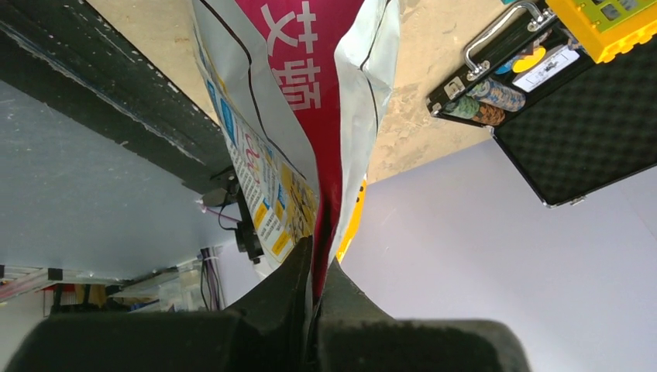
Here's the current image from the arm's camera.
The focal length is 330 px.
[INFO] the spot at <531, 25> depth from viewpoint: 17.0 inches
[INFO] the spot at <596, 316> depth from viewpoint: 28.5 inches
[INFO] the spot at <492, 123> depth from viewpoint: 25.4 inches
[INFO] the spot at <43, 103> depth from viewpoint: 12.9 inches
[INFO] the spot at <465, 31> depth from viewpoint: 17.5 inches
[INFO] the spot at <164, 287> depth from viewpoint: 38.8 inches
